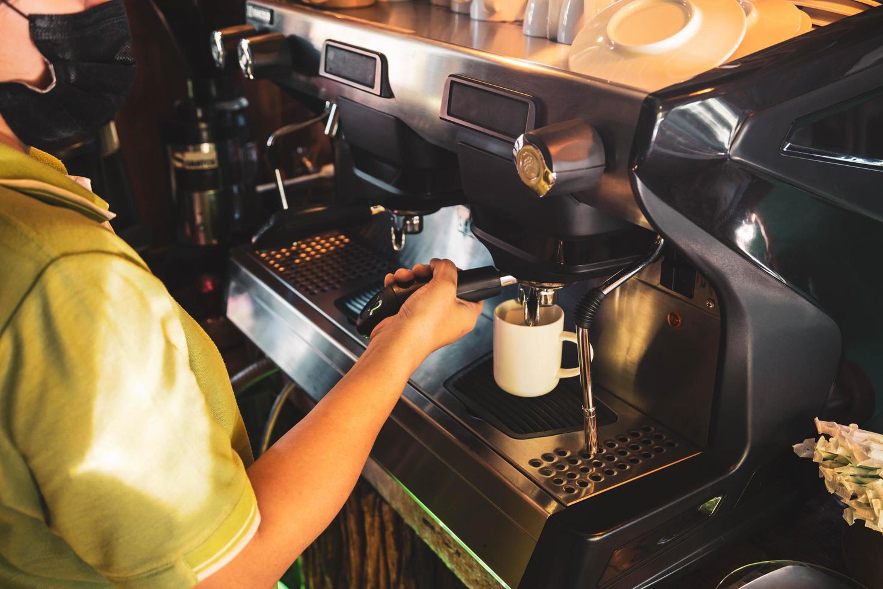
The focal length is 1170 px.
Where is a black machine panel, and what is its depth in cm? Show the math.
Pixel: (488, 107)
Edges: (443, 95), (533, 121)
Size in pixels = √((533 - 443)² + (121 - 95)²) = 94 px
Physical size ≈ 8.2 cm
Depth = focal length · physical size / size in pixels = 1170 · 8.2 / 94 = 102.1 cm
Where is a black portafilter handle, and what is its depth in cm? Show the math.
Pixel: (402, 291)
Edges: (356, 319), (513, 278)
Size in pixels = √((513 - 356)² + (319 - 278)²) = 162 px
Physical size ≈ 15.0 cm
Depth = focal length · physical size / size in pixels = 1170 · 15.0 / 162 = 108.3 cm
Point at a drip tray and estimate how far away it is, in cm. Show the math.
Pixel: (522, 408)
Edges: (445, 385), (612, 422)
Size in pixels = √((612 - 445)² + (422 - 385)²) = 171 px
Physical size ≈ 16.9 cm
Depth = focal length · physical size / size in pixels = 1170 · 16.9 / 171 = 115.6 cm
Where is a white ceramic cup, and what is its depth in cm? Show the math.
Pixel: (529, 350)
Edges: (518, 301), (535, 395)
Size in pixels = √((535 - 518)² + (395 - 301)²) = 96 px
Physical size ≈ 9.4 cm
Depth = focal length · physical size / size in pixels = 1170 · 9.4 / 96 = 114.6 cm
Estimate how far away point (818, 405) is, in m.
1.100
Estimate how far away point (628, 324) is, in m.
1.150
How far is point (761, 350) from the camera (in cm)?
102.2
